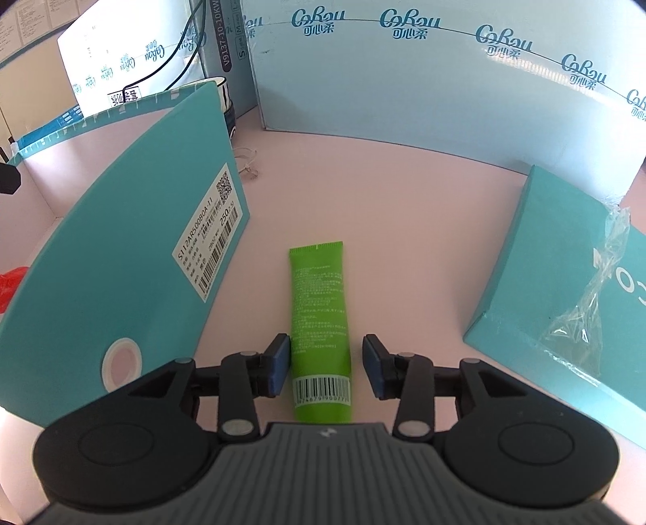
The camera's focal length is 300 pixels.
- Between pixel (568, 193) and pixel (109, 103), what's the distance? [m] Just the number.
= 0.713
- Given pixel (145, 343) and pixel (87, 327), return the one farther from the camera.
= pixel (145, 343)
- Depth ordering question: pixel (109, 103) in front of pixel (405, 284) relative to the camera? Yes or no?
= no
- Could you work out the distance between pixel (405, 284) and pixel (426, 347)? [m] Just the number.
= 0.046
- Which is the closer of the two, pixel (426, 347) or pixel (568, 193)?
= pixel (426, 347)
